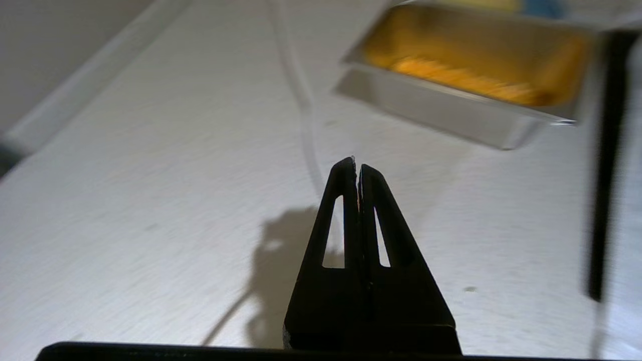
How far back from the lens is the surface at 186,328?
Close to 0.35 metres.
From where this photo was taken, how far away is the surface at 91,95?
0.62 metres or so.
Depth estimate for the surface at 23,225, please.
Depth: 0.47 metres.
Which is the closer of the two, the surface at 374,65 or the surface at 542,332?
That would be the surface at 542,332.
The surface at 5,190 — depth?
I'd estimate 0.52 metres.
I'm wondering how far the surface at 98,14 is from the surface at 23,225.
They're about 0.42 metres apart.
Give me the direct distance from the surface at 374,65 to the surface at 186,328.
That's roughly 0.36 metres.
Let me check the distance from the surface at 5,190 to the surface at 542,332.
Estimated: 0.75 metres.
